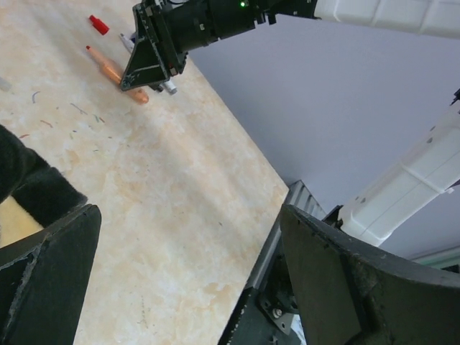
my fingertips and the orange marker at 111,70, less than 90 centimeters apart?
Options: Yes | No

Yes

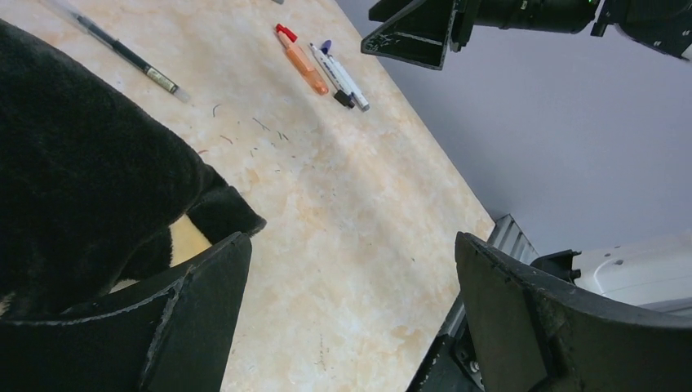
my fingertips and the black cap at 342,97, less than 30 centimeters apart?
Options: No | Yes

No

